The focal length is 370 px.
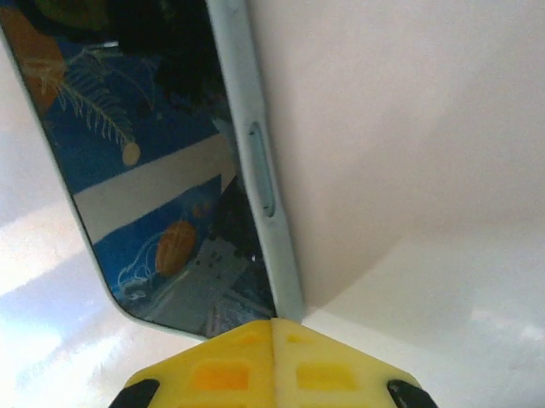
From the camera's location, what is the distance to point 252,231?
93mm

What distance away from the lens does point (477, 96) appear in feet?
0.211

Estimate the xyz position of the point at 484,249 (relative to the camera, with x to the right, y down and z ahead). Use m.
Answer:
(0.042, 0.009, 0.074)

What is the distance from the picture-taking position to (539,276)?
0.071m

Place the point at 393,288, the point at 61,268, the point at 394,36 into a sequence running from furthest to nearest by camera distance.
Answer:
the point at 61,268
the point at 393,288
the point at 394,36

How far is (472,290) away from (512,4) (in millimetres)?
54

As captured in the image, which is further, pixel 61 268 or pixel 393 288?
pixel 61 268

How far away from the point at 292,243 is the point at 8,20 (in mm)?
95

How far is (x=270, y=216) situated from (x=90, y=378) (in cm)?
16.6

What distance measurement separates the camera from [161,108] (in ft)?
0.292

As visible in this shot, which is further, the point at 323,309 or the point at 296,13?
the point at 323,309

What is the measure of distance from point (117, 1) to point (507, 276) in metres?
0.103

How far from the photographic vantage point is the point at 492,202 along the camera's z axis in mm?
70

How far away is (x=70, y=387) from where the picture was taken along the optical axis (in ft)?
0.692

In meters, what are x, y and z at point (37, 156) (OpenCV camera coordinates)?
(-0.086, -0.017, 0.133)

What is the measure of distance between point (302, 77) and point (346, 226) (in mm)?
35

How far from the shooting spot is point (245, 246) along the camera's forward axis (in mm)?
95

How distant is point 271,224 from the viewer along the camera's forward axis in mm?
89

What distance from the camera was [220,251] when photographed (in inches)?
3.86

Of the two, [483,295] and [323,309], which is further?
[323,309]

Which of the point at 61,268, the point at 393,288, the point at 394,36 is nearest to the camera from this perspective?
the point at 394,36

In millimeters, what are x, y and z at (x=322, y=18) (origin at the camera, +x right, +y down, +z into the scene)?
(10, -36, 71)
